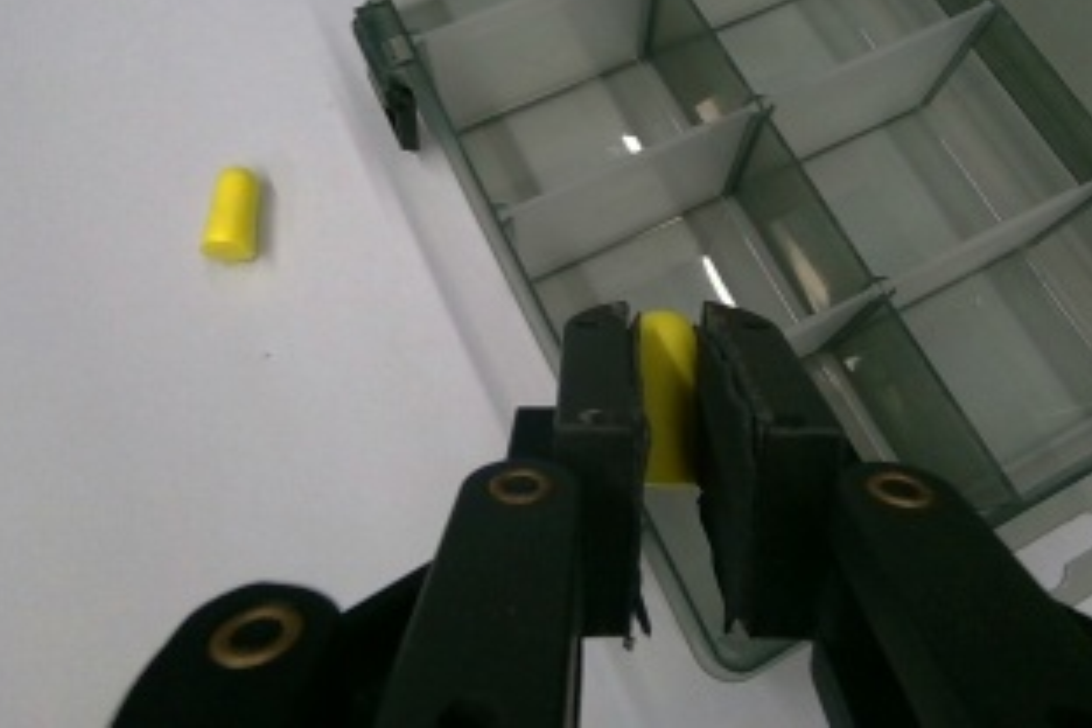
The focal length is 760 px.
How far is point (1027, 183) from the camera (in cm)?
20.6
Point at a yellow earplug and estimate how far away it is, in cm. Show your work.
Location: (229, 236)
Edge pixels: (228, 261), (233, 170)
Size in pixels = √((233 − 228)² + (261 − 170)²) = 91 px
Physical size ≈ 2.4 cm
Distance from the camera = focal length × physical size / size in pixels = 760 × 2.4 / 91 = 20.0 cm
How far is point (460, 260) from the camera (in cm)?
19.9
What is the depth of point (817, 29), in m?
0.223
